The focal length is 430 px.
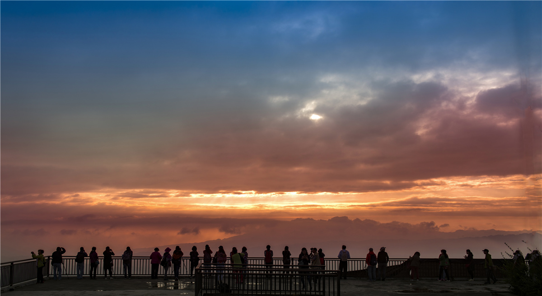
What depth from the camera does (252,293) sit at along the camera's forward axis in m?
17.1

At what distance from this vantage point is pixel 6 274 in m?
20.0

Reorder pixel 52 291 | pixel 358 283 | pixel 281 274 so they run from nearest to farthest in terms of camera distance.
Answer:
pixel 281 274 → pixel 52 291 → pixel 358 283

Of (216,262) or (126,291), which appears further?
(216,262)

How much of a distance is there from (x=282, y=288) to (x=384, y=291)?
199 inches

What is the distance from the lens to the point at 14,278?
2072cm

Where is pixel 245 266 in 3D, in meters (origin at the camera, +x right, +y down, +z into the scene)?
(-1.38, 6.31, 22.73)

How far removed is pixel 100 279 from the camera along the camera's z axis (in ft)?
81.0

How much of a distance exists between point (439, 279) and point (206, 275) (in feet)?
47.6

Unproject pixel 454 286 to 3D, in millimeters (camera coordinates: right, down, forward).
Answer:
(9530, 7227, 22312)

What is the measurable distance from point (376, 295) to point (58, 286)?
15.5 metres

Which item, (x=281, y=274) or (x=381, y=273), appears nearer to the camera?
(x=281, y=274)

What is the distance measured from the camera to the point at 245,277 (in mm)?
23594

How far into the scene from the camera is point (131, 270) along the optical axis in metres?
25.5

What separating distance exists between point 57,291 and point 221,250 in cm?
788

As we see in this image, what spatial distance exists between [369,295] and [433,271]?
1629cm

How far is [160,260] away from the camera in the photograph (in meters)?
24.7

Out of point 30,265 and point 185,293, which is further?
point 30,265

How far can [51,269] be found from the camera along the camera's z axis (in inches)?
989

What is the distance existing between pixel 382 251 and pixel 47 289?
58.5ft

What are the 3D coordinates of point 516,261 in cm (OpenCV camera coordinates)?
(1097, 509, 1912)

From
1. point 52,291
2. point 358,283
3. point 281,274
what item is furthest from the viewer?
point 358,283

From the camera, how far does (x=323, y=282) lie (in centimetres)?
1694
